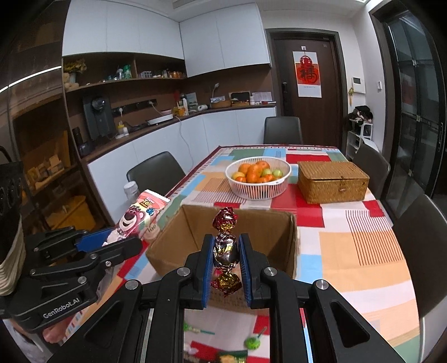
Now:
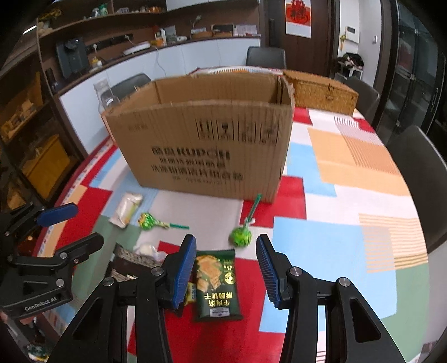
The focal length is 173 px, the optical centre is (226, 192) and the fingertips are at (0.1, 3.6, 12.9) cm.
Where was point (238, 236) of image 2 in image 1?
[250, 344]
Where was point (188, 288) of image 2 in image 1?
out of view
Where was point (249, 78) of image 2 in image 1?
[266, 217]
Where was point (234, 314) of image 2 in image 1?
out of view
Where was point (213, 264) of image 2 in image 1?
[231, 361]
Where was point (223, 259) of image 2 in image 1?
[238, 357]
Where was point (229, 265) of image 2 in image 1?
[242, 361]
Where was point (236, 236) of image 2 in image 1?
[249, 344]
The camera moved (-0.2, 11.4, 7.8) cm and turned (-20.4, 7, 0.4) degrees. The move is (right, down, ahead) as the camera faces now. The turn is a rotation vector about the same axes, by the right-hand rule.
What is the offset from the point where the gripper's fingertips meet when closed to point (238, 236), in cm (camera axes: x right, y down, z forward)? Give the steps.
In image 1: (250, 344)
Lens distortion: too large to triangulate
Estimated depth ~ 20.2 cm
Right of the camera = (x - centre x) * depth / focal length = (238 - 226) * 20.2 / 173 = 1.4 cm
Down from the camera = (y - centre y) * depth / focal length = (236 - 192) * 20.2 / 173 = 5.1 cm
From the fingertips = (right, down, depth) - fingertips = (1.4, 5.1, 20.2) - (0.1, 3.6, 12.9) = (1.3, 1.5, 7.3) cm
Between the fingers? no
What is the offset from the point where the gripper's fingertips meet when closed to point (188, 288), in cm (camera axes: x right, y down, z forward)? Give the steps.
In image 1: out of view, so can't triangulate
Estimated depth ~ 17.2 cm
Right of the camera ~ -4.3 cm
Down from the camera ~ 11.0 cm
From the fingertips = (right, down, depth) - fingertips = (-4.3, 11.0, 17.2) - (0.1, 3.6, 12.9) = (-4.4, 7.4, 4.3) cm
Between the fingers? no
